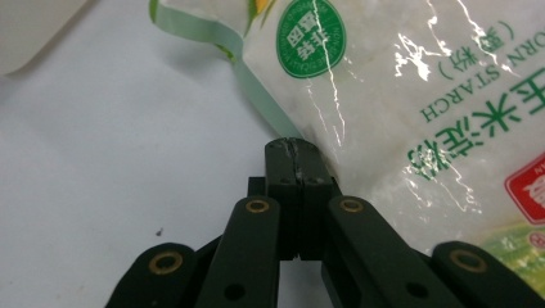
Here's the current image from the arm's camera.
- which one closer to camera, pixel [233, 89] or the corn starch bag at pixel [411, 109]? Reply in plain English.
- The corn starch bag at pixel [411, 109] is nearer the lens.
- The pale tabletop at pixel [116, 148] is how far from the camera? Reply in plain English.
- Maybe 13.0 centimeters.
- how far behind pixel [194, 32], depth-wise, is pixel [103, 28]? Reply in plain English.
- Pixel [103, 28] is 3.5 centimeters farther back.
- Need the closer of pixel [441, 143] and pixel [103, 190] to the camera. Reply in plain English.
- Should be pixel [441, 143].
- Let me know the depth of pixel [53, 152]. Reply in plain English.
- Depth: 13.5 centimeters.
- Where along the depth axis is pixel [166, 91], counting from the camera? Reply in plain English.
- Estimated at 13.6 centimeters.
